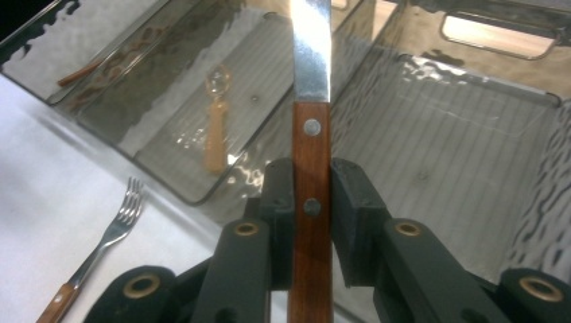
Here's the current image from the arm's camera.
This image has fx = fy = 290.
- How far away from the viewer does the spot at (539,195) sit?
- I'd say 20.8 centimetres.
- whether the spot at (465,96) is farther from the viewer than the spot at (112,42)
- no
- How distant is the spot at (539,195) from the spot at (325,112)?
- Just about 21.3 centimetres.
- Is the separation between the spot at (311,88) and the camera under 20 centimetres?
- yes
